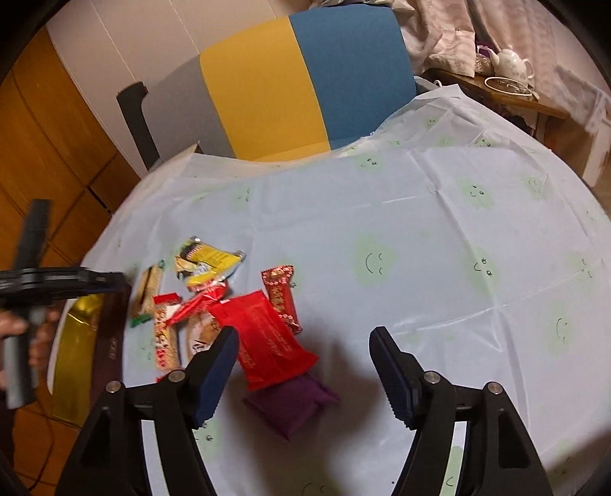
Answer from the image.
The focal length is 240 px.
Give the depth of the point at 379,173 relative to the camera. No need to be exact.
The range from the camera to the point at 379,173 is 0.32 meters.
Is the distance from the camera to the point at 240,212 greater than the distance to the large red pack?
Yes
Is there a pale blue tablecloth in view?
Yes
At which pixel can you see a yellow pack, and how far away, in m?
210,263, 0.27 meters
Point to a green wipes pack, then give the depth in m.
I can't tell, because I don't see any green wipes pack.
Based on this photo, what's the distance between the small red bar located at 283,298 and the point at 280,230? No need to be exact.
distance from the small red bar located at 283,298 to the point at 280,230 is roughly 0.11 meters
